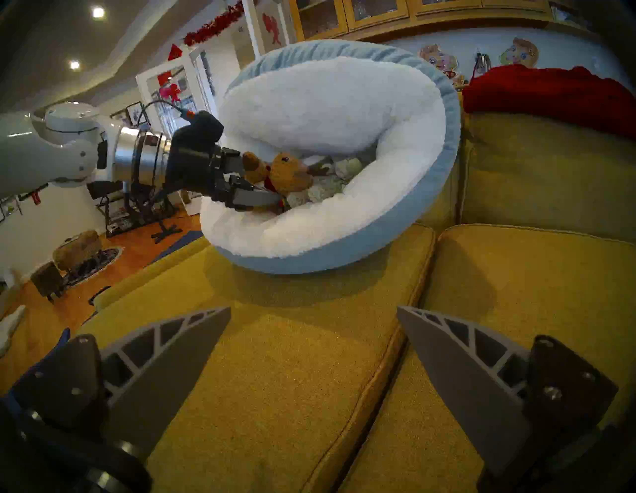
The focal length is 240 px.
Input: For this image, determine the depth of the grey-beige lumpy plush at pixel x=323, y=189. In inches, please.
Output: 14.1 in
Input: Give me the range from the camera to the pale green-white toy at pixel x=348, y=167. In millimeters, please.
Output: 389 mm
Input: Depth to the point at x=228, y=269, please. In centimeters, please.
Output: 48.5 cm
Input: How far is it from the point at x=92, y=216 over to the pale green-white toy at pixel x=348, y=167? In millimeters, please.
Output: 5014 mm
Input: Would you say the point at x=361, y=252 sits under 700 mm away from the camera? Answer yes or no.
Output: yes
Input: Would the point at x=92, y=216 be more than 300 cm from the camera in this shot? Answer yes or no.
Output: yes
